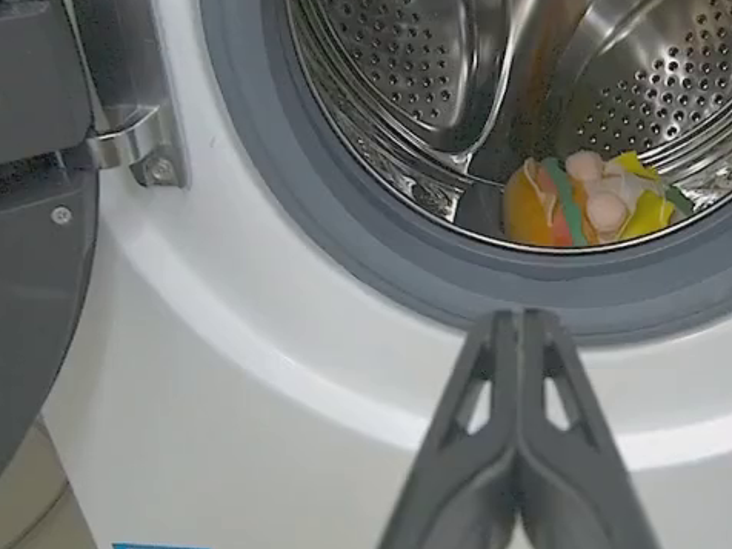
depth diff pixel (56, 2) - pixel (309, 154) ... -7 cm
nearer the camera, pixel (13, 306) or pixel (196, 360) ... Pixel (13, 306)
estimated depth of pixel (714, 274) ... 38 cm
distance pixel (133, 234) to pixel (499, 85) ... 43 cm
